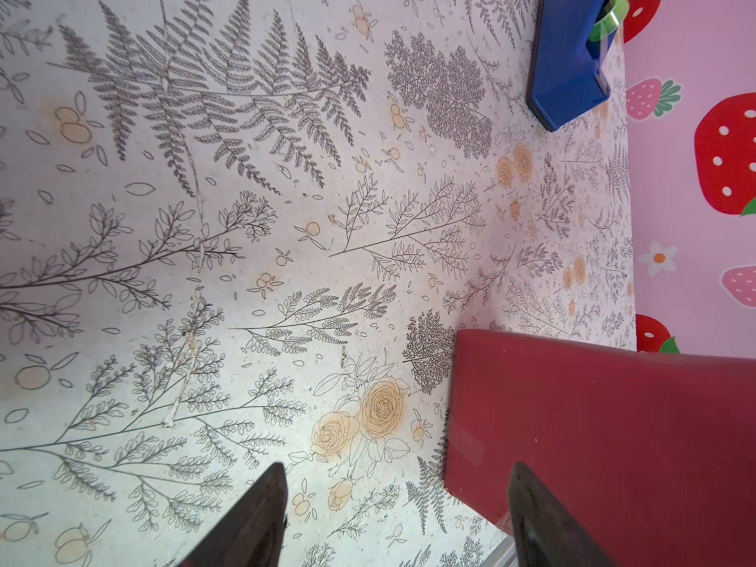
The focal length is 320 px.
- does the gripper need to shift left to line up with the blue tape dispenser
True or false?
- False.
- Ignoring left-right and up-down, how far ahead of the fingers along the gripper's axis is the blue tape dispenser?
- Approx. 350 mm.
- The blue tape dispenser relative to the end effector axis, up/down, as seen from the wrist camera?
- 177 mm up.
